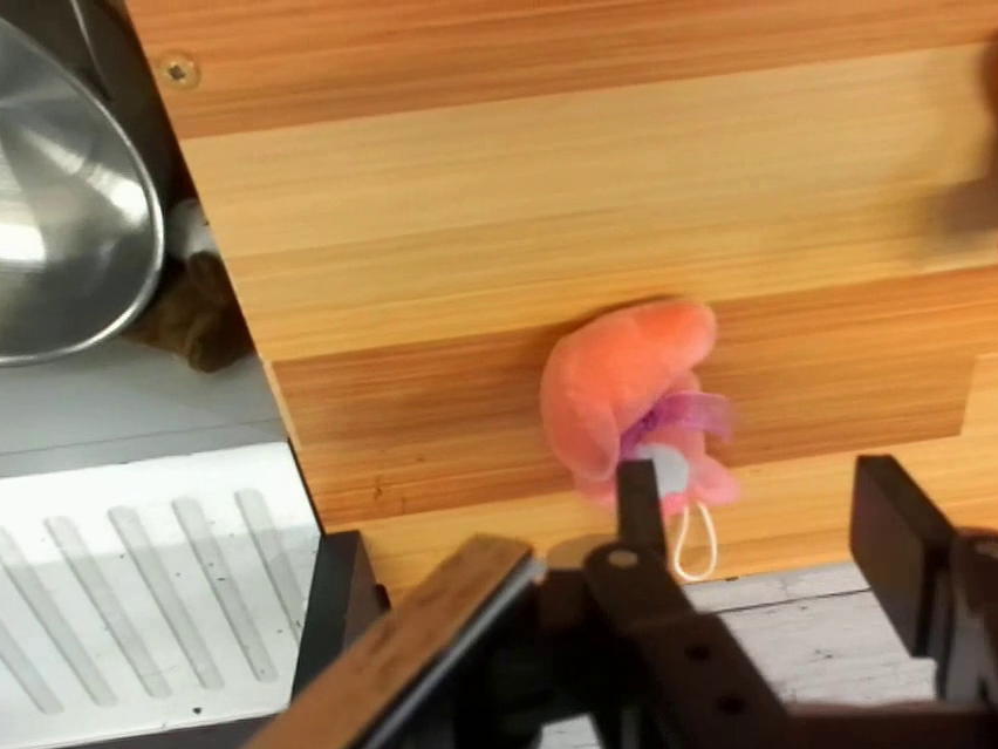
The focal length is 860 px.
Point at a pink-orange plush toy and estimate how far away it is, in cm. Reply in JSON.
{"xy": [624, 406], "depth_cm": 22.4}
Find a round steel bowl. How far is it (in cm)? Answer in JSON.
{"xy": [21, 218], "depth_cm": 26.3}
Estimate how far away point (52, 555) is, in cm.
26.2
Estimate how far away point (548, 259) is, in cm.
22.0
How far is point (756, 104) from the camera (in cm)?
20.2
